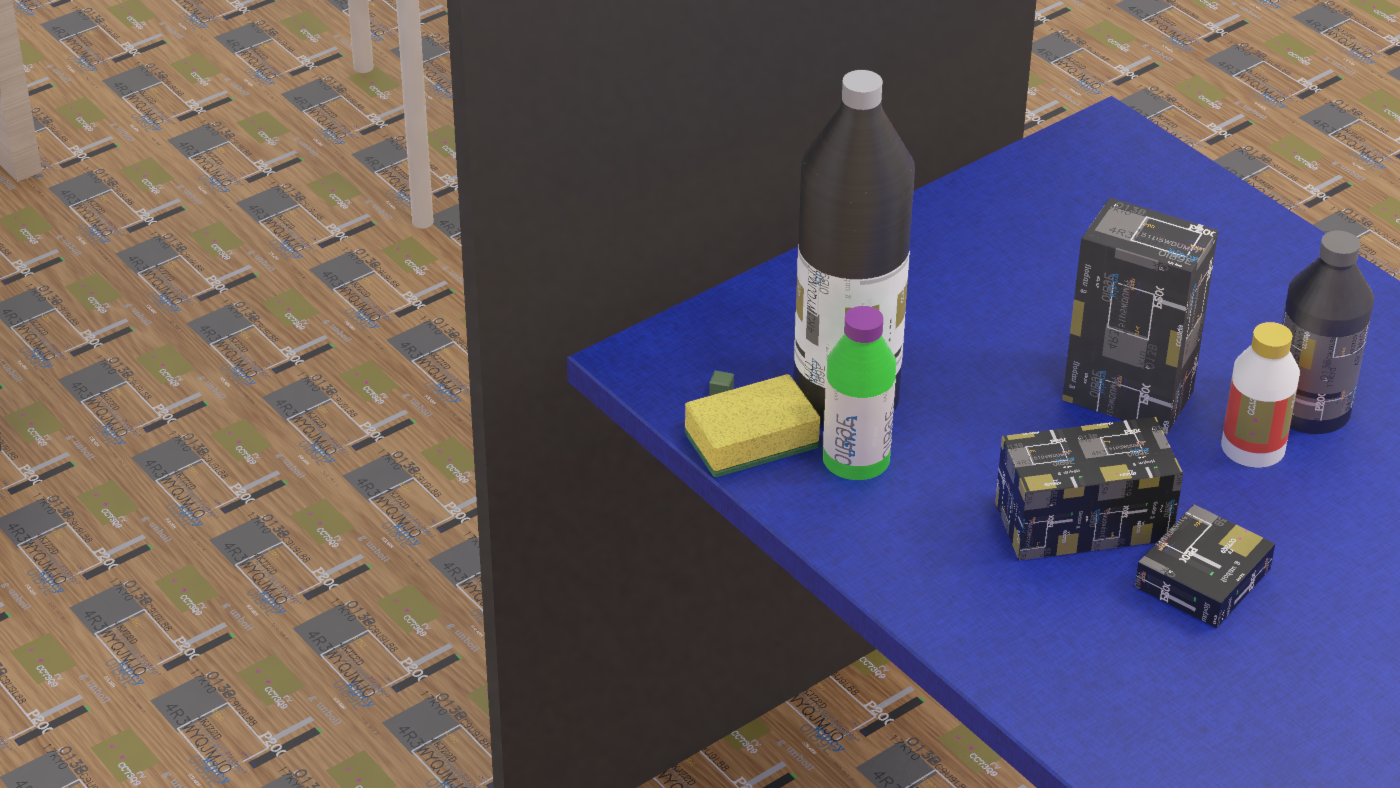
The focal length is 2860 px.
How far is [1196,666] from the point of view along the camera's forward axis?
6.989ft

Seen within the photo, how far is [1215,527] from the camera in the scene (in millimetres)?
2205

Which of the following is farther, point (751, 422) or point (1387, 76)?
point (1387, 76)

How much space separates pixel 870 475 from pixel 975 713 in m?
0.258

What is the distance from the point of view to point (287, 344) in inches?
141.37

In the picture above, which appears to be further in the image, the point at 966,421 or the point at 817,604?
the point at 817,604

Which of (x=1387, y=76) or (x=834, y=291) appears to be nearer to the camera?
(x=834, y=291)

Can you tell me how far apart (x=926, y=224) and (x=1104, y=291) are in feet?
0.999

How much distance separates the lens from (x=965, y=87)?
2.753 m

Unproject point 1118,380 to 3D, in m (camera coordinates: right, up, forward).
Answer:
(0.339, 0.011, 2.320)

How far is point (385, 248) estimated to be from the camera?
374.3 cm

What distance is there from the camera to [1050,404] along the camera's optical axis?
2358mm

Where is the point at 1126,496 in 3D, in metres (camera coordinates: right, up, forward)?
(0.327, -0.078, 2.192)

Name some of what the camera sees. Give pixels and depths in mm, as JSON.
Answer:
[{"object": "sponge", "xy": [752, 425], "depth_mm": 2284}, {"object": "bottle", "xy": [1328, 333], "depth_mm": 2264}]

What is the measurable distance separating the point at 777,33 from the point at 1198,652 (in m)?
0.717

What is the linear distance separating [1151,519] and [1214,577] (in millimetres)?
77

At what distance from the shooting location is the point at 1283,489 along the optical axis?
2280 millimetres

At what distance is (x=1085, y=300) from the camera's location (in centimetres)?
228.7
